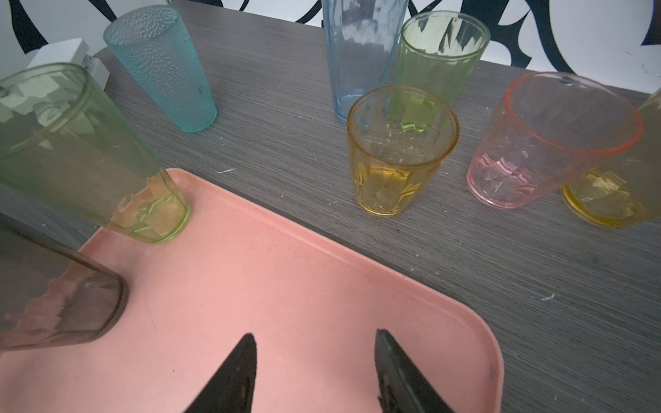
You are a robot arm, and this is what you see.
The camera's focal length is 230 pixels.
- the salmon-pink tray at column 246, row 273 left/right of gripper: Left
- axial distance tip to the salmon-pink tray: 11.3 cm
